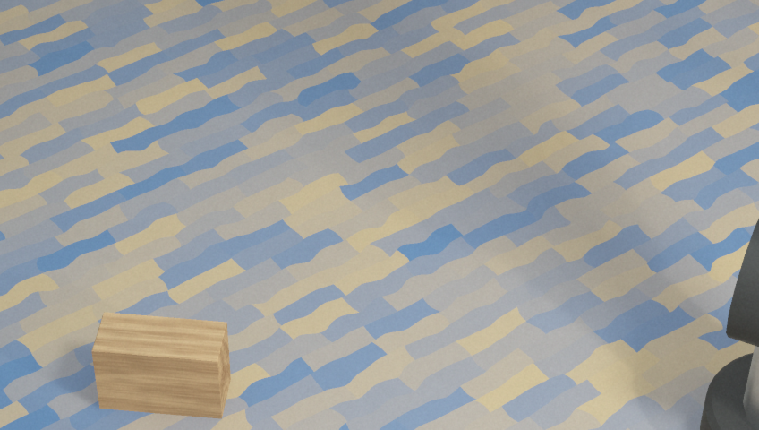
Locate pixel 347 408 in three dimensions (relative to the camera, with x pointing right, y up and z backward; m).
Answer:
(-0.021, -0.128, -1.180)

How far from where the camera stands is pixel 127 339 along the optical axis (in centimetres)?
114.9

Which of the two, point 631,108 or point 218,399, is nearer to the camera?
point 218,399

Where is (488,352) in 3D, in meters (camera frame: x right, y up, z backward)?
(0.074, -0.094, -1.219)

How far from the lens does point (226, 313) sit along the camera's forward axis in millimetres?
1244

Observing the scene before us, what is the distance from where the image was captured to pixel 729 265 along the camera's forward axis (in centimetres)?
128.6

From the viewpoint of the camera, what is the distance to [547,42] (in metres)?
1.484

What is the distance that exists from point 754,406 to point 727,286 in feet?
0.552

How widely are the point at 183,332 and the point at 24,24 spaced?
449 millimetres

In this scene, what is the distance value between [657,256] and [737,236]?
0.214 feet

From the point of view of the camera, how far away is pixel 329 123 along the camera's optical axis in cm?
140.2

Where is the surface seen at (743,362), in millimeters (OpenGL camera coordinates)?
(238, -96, -1167)

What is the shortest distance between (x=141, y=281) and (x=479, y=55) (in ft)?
1.208

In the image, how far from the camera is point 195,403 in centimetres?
116.4

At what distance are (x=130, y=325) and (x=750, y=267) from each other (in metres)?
0.398

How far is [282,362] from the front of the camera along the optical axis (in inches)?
47.66

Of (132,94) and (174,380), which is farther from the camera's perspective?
(132,94)

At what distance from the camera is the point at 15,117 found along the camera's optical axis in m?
1.404

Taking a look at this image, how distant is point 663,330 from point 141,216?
39.0 centimetres

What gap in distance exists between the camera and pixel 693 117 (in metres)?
1.412
